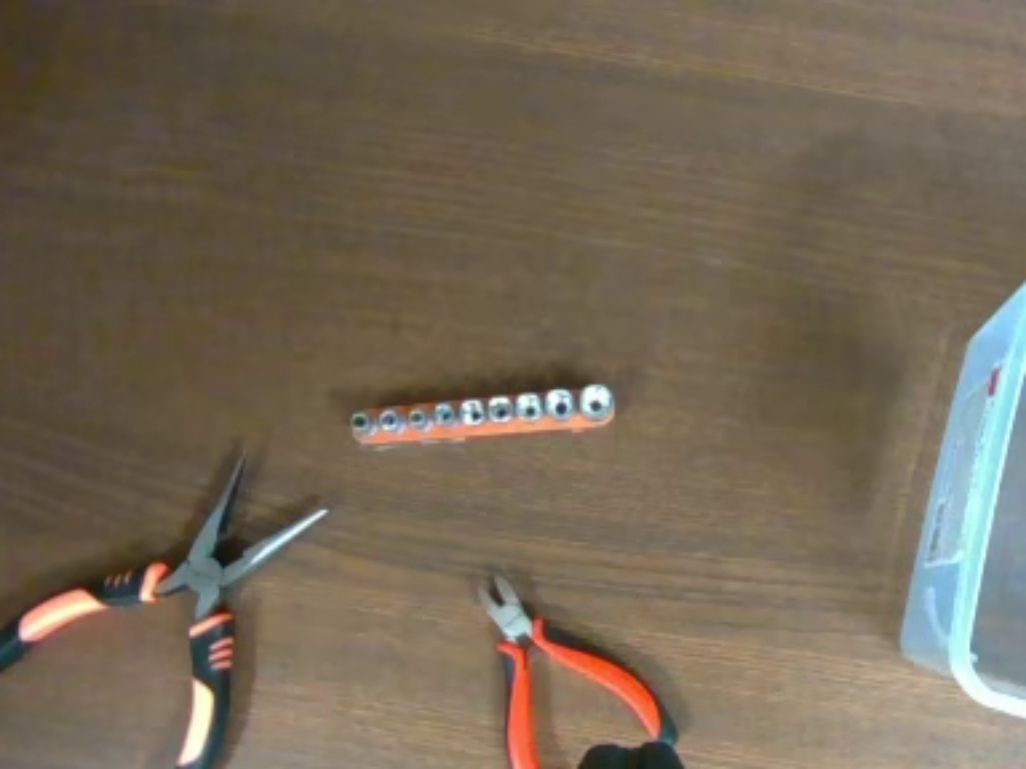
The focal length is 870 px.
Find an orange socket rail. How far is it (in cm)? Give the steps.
Position in the image: (503, 415)
Endpoints: (351, 428), (612, 406)
Apparent size = √((612 - 351)² + (428 - 406)²) = 262 px
True size ≈ 12.1 cm
Distance = focal length · true size / apparent size = 870 · 12.1 / 262 = 40.2 cm
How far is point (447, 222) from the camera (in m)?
0.428
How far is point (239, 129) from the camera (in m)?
0.435
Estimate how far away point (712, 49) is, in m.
0.445
